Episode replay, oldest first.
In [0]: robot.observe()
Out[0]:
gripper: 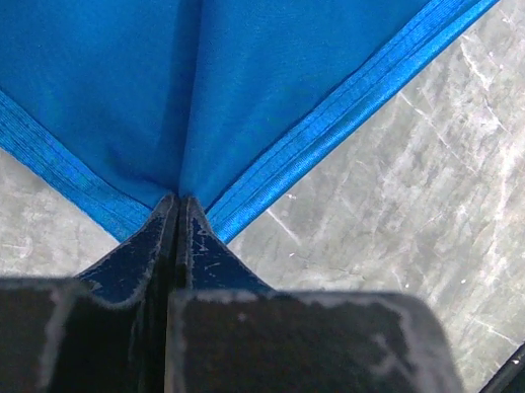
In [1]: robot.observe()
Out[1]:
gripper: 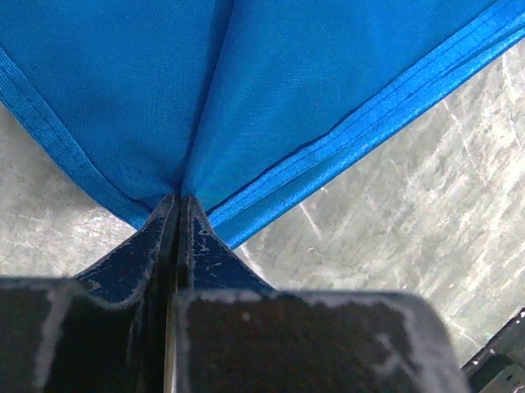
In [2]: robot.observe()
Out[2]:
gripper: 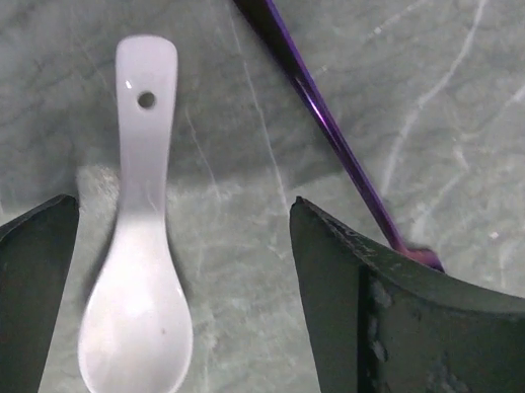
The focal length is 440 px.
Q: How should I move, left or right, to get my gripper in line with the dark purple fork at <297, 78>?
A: right
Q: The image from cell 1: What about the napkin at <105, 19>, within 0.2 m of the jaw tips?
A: yes
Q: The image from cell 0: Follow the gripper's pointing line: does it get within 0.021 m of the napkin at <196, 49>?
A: no
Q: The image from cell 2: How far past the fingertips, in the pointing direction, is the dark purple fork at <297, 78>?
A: 0.027 m
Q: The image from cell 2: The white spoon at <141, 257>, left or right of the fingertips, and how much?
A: 0.015 m to the left
